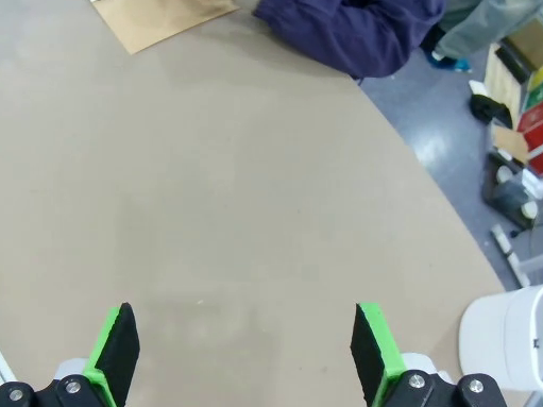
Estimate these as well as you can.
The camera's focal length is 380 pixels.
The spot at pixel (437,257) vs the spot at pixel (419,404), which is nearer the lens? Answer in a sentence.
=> The nearer to the camera, of the spot at pixel (437,257) and the spot at pixel (419,404), is the spot at pixel (419,404).
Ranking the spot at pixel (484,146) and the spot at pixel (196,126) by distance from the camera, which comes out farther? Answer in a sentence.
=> Given the spot at pixel (484,146) and the spot at pixel (196,126), the farther one from the lens is the spot at pixel (484,146).
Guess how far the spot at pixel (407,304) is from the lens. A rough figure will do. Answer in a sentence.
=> The camera's distance to the spot at pixel (407,304) comes out to 18 inches.
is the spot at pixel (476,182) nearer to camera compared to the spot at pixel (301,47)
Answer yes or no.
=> no
